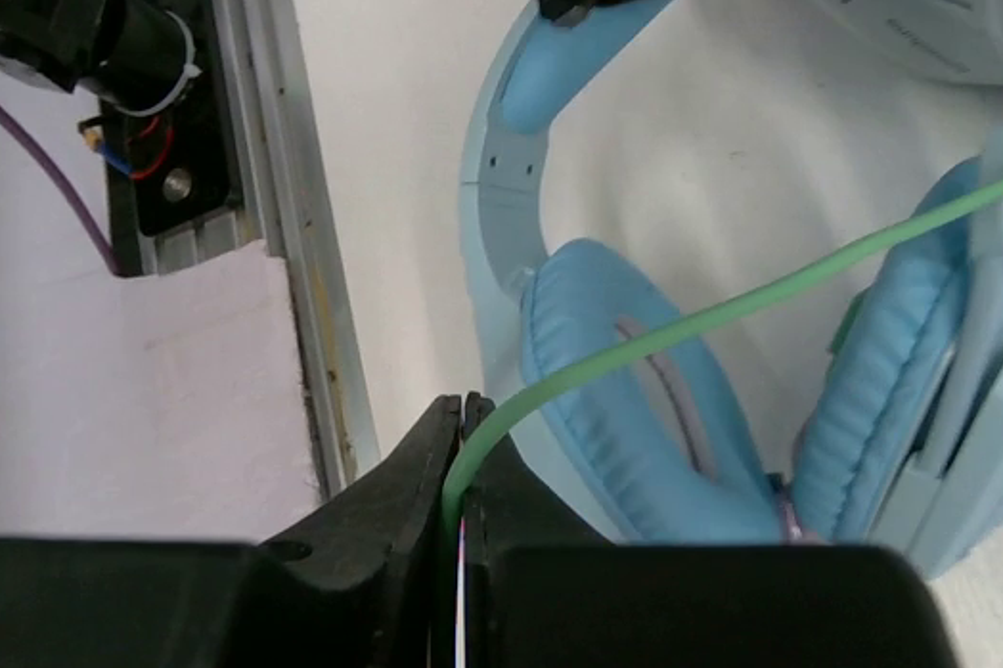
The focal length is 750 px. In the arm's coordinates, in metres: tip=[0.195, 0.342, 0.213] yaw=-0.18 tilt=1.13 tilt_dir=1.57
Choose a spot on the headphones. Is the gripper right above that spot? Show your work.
Headphones: at (969, 366)
Where the gripper would land: (549, 433)
Error right in the image ≈ 0.099 m
Error up in the image ≈ 0.012 m
Image right, in the arm's axes = (cos(yaw), sin(yaw)) = (cos(-0.18), sin(-0.18)) = (0.984, -0.179)
Image up, in the arm's axes = (-sin(yaw), cos(yaw)) = (0.179, 0.984)
Move = error right × image right + error up × image up = 0.099 × (0.984, -0.179) + 0.012 × (0.179, 0.984) = (0.100, -0.006) m
Target = tip + move = (0.195, 0.342) + (0.100, -0.006) = (0.295, 0.336) m
Distance to move = √(0.100² + (-0.006)²) = 0.100 m
Lined up (within 0.02 m)? 0.100 ≥ 0.02, so no
